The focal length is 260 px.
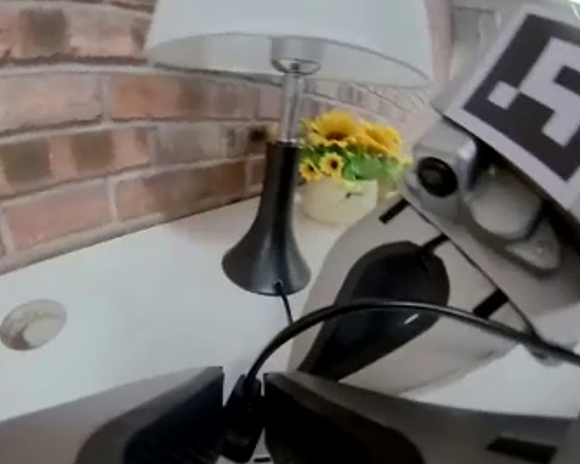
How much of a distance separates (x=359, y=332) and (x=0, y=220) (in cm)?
30.2

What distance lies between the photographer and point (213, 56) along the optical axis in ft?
0.659

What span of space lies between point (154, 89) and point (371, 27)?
243 mm

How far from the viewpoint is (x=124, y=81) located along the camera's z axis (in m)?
0.214

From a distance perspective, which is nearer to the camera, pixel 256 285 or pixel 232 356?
pixel 232 356

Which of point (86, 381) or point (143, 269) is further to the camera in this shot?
point (143, 269)

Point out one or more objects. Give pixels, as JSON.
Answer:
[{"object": "black cord", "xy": [397, 306]}, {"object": "black plug", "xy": [237, 431]}]

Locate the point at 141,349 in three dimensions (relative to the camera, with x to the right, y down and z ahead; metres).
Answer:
(-0.101, 0.084, 0.155)

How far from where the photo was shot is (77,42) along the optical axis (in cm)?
15.9

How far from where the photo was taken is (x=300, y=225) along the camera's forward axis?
0.392 metres

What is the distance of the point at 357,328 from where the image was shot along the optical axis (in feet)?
0.415

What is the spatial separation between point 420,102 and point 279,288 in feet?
5.824

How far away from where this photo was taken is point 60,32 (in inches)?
5.60

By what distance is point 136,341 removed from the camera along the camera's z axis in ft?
0.522

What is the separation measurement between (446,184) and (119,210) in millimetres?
304

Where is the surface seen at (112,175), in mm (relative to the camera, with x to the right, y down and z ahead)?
(-190, -65, 241)

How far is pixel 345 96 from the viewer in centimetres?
64.4

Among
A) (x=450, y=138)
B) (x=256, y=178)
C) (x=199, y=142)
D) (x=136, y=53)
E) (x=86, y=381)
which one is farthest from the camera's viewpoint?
(x=256, y=178)
